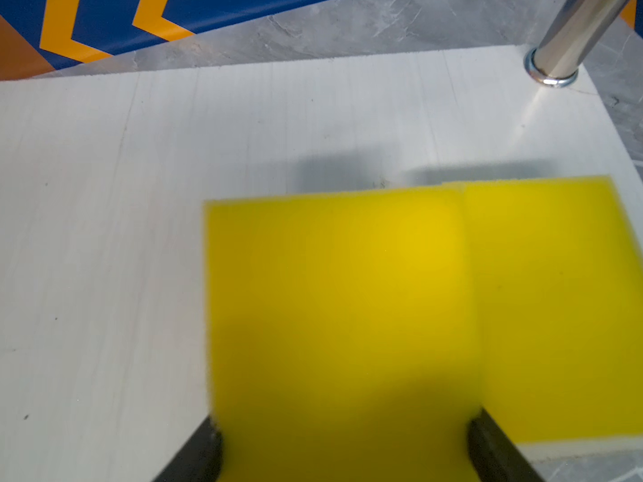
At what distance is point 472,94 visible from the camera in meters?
0.162

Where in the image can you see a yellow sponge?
[338,311]

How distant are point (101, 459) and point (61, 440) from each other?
1.8 cm

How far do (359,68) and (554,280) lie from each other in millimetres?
147

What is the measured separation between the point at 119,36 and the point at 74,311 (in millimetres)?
285

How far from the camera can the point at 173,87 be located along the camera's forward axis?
18.3 centimetres

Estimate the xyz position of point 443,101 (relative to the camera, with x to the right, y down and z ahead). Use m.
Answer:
(0.070, -0.075, 0.162)

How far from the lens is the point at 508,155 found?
14.7 cm

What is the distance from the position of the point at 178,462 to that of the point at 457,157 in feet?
0.505

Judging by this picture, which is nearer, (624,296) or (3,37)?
(624,296)

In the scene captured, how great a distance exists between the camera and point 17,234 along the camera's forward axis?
6.29 inches

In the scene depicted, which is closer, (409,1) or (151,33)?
(409,1)

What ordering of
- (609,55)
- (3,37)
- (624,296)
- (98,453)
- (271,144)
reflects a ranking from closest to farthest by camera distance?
(624,296) → (98,453) → (271,144) → (609,55) → (3,37)

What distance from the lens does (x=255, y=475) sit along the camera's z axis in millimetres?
73

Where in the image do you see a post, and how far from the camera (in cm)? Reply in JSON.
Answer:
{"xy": [585, 13], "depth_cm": 12.8}

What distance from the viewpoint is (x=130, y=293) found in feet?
0.472

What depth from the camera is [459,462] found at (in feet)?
0.231

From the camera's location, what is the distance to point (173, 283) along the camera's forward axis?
143 millimetres

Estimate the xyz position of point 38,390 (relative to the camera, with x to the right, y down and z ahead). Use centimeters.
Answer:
(-11.0, 5.5, 13.5)
